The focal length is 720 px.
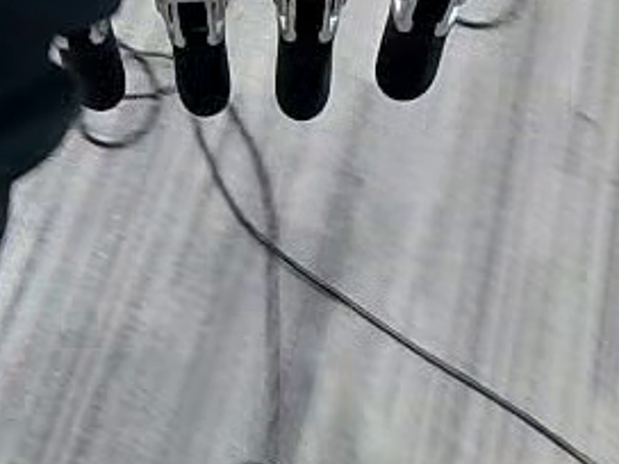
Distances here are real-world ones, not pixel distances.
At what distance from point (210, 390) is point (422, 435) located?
0.637 ft

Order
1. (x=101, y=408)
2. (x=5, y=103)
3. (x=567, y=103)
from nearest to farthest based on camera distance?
(x=5, y=103) < (x=101, y=408) < (x=567, y=103)

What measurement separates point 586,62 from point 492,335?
13.23 inches

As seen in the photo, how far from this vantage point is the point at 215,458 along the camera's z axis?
24.41 inches

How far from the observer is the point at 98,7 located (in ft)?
0.219

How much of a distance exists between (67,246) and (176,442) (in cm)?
22.4

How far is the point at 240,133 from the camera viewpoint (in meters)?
0.760

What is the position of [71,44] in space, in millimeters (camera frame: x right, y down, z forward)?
(-40, -31, 120)

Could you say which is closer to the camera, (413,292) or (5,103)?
(5,103)

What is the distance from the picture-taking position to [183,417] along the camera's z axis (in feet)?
2.076

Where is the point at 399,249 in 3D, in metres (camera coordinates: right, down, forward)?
(0.087, 0.017, 0.717)

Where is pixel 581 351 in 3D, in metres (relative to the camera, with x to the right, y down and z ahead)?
(0.250, 0.112, 0.689)

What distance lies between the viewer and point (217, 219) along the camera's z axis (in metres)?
0.714

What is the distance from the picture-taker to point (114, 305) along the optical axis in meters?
0.673

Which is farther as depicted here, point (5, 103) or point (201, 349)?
point (201, 349)

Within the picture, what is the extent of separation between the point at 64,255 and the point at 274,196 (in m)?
0.217

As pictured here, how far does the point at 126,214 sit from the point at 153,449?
23.5cm

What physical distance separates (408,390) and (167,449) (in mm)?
225

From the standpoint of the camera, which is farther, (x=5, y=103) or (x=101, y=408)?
(x=101, y=408)

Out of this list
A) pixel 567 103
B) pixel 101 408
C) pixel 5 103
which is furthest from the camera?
pixel 567 103

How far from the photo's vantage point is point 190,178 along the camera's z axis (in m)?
0.732

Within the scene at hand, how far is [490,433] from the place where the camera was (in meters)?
0.650

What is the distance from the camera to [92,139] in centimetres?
74.7
